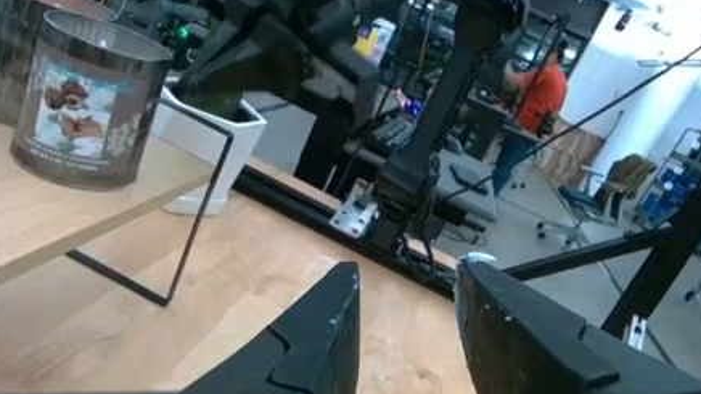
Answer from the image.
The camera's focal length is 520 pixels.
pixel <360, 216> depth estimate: 849 mm
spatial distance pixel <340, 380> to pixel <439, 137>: 681 mm
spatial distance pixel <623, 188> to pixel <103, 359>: 5337 mm
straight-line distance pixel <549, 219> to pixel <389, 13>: 4734 mm
